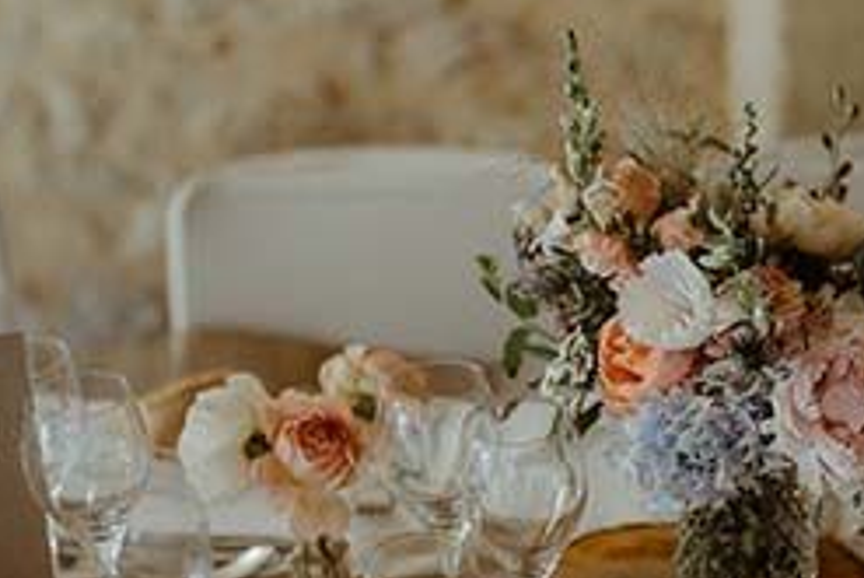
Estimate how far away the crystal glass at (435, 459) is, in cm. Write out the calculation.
Opposite edges: (481, 367), (453, 561)
True size ~ 14.5 cm
Size in the image = sqrt((481 - 453)**2 + (561 - 367)**2) = 196 px
Focal length ~ 1770 px
Depth = focal length * true size / size in the image = 1770 * 14.5 / 196 = 130.9 cm
